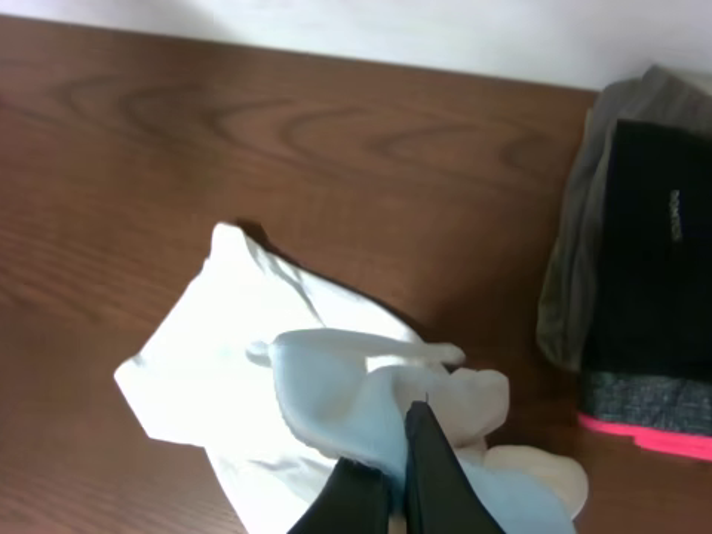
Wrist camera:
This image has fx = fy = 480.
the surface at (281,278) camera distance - 0.476 m
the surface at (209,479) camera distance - 0.437 m
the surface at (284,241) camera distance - 0.494 m
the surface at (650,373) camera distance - 0.331 m
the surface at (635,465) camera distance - 0.374 m
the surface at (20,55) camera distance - 0.639 m
